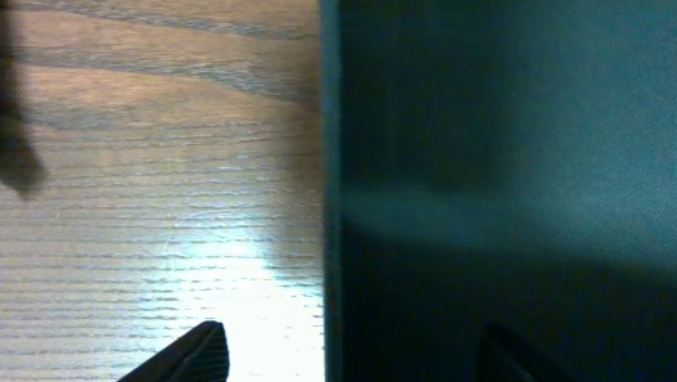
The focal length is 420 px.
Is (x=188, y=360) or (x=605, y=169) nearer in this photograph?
(x=188, y=360)

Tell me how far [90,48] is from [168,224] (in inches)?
2.40

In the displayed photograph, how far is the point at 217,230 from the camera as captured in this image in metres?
0.14

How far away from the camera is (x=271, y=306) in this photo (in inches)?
5.63

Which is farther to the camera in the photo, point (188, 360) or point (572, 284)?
point (572, 284)

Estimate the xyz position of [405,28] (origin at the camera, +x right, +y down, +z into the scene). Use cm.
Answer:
(2.1, -5.0, 12.8)

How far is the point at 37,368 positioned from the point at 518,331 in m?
0.17

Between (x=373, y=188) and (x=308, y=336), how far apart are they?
57 mm

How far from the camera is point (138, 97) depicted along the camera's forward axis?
0.444 feet

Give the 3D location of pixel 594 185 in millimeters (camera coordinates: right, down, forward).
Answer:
(82, -2, 132)

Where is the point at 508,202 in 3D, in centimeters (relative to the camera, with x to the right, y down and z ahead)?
(5.5, 0.4, 13.2)

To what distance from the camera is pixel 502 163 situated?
0.13m

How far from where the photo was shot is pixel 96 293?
143 millimetres

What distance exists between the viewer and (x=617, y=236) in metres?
0.13

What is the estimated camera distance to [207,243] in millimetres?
141

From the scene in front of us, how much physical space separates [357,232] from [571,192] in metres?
0.07

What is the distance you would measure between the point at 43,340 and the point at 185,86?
0.10m

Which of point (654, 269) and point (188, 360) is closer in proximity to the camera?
point (188, 360)

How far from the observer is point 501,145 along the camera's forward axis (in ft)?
0.43

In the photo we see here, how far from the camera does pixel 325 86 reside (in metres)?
0.13

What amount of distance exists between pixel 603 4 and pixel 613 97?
2.9cm
